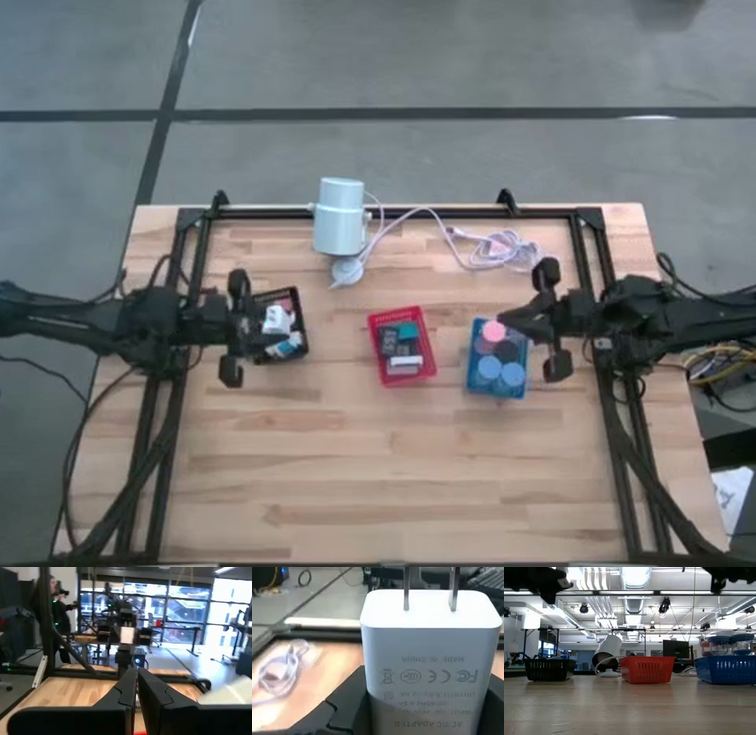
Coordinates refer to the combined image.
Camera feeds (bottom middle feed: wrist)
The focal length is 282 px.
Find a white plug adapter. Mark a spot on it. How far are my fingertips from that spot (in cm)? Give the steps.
Where the fingertips would meet: pixel (430, 678), depth ≈ 11.0 cm
White plug adapter: pixel (428, 670), depth ≈ 7.4 cm
Forward = object depth - fingertip depth = 7.4 - 11.0 = -3.6 cm
Right of the fingertips ≈ -0.4 cm
Down from the fingertips ≈ -0.8 cm
Total distance = sqrt(forward^2 + right^2 + down^2) = sqrt((-3.6)^2 + (-0.4)^2 + (-0.8)^2) = 3.7 cm
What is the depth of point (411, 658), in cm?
7.3
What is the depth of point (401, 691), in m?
0.078
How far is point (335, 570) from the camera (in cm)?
496.4
